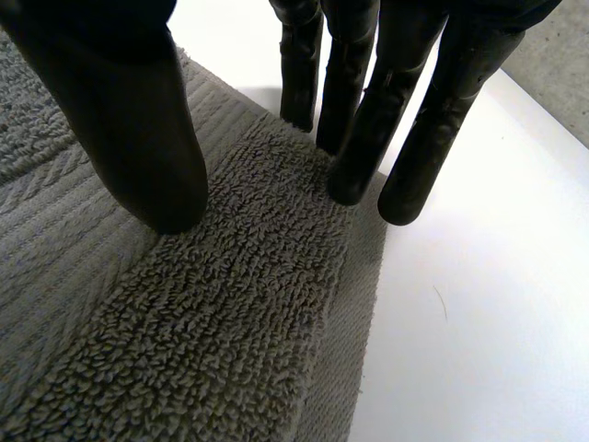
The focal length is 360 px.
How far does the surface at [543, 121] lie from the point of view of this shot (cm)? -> 43.4 cm.
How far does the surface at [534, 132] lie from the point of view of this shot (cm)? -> 40.0 cm.
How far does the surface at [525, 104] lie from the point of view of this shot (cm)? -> 44.0 cm.
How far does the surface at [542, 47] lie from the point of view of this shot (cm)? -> 45.9 cm.
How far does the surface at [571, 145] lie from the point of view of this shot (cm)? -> 42.5 cm.
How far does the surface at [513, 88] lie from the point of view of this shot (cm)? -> 45.6 cm.
